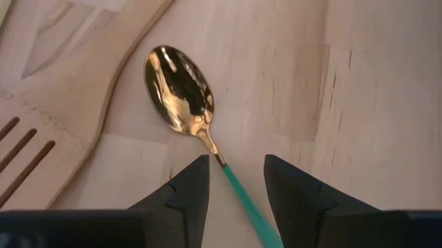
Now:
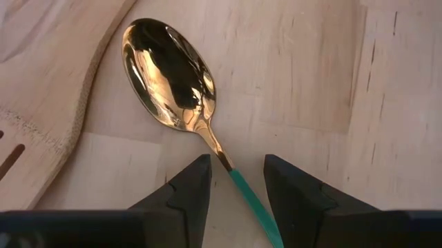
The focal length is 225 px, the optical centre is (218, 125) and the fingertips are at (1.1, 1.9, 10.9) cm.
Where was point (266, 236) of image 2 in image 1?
[255, 230]
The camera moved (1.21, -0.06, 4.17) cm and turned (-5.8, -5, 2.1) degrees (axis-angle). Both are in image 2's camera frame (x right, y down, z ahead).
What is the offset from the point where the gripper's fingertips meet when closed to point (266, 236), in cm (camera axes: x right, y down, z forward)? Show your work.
Match in image 1: (255, 230)
Lens distortion: small
Corrected for the turn = (255, 230) rotated by (5.8, 5, -2.1) degrees = (277, 203)
Shift in y = 203 - 236 = -33 px
Pixels from centre = 203 - 125 = 78 px
Depth = (focal length · move down - pixels from centre · move ahead) / shift = (225 · (-0.06) - 78 · 4.17) / (-33) = (-13.5 - 325.26) / (-33) = -338.76 / (-33) = 10.3 cm
Right of the camera = (x - centre x) · depth / focal length = (266 - 218) · 10.3 / 225 = 2.2 cm
Down from the camera = (y - centre y) · depth / focal length = (236 - 125) · 10.3 / 225 = 5.1 cm
Offset = (right, down, depth) - fingertips = (2.2, 5.1, 10.3) - (1.1, 1.9, 10.9) = (1.1, 3.2, -0.6) cm
Is that point where the fingertips would close? no
